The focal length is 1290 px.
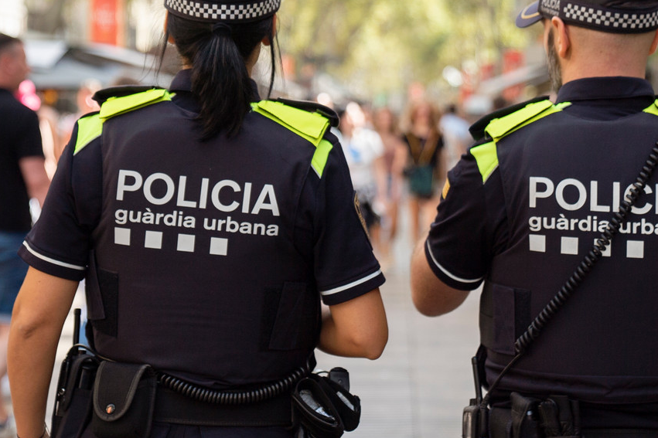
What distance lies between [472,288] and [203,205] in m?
0.72

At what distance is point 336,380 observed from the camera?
265 centimetres

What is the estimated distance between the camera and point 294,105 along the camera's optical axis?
8.55 feet

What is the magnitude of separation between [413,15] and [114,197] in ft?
250

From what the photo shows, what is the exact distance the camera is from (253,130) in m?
2.57

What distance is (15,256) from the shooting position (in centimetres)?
675

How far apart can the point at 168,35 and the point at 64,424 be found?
0.81 metres

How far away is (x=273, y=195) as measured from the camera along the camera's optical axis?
8.30ft

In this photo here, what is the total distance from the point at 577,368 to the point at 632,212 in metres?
0.33

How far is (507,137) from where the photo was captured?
268 cm

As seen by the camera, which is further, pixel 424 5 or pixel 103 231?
pixel 424 5

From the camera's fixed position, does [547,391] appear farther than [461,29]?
No

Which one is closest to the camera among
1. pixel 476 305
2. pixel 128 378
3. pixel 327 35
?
pixel 128 378

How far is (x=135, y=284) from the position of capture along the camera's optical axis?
2.56m

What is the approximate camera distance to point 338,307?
8.59 ft

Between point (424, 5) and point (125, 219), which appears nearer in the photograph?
point (125, 219)

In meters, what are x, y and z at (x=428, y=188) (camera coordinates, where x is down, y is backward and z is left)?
(-0.37, -15.31, -1.18)

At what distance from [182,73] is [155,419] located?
2.25 ft

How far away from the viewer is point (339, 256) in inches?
102

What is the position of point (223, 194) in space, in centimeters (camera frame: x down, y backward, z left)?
(-5, -253, 21)

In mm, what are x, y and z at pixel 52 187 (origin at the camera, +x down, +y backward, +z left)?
(-64, -2612, 550)

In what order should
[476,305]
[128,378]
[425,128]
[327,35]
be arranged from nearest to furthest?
[128,378] → [476,305] → [425,128] → [327,35]

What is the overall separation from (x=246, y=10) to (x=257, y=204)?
401 mm
